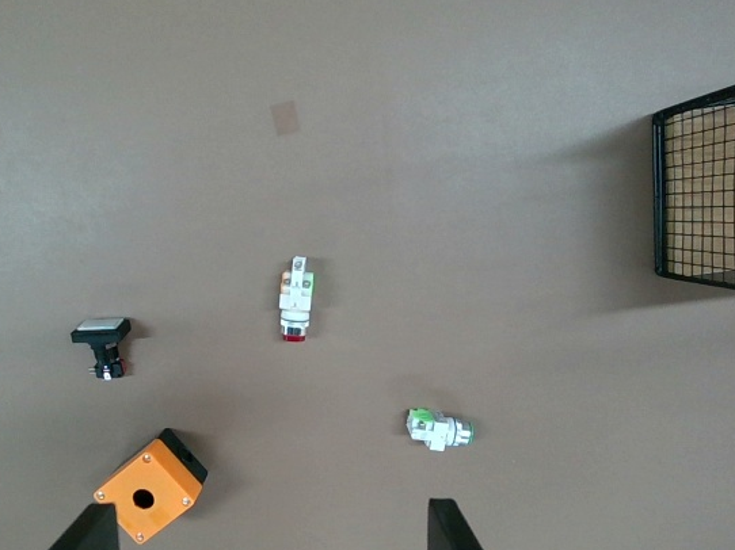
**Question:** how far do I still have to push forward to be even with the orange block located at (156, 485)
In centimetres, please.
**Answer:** 33.6 centimetres

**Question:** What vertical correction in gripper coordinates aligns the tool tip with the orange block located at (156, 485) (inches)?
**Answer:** down by 5.3 inches

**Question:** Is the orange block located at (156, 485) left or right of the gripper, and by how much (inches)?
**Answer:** left by 5.5 inches

